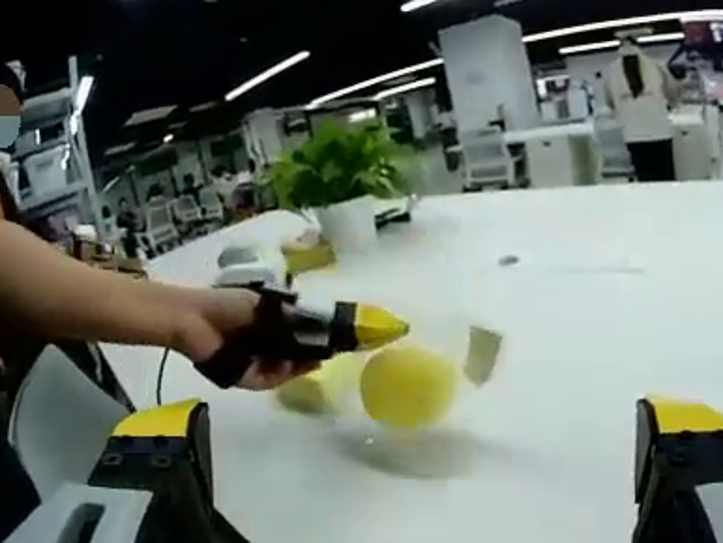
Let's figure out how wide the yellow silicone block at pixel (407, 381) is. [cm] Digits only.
8.1

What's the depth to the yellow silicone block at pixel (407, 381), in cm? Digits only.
31.0

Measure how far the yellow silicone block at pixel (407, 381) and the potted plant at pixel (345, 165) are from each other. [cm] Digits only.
68.2

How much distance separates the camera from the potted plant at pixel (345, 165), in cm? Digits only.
91.0

